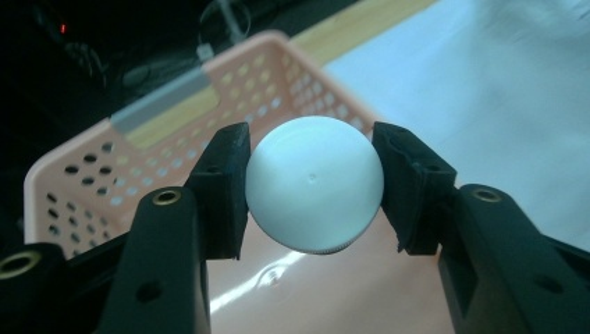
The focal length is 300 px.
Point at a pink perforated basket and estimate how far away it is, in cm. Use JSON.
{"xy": [134, 155], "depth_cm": 24.3}
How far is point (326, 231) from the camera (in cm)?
8.9
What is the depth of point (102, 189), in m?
0.251
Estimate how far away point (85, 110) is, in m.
1.176
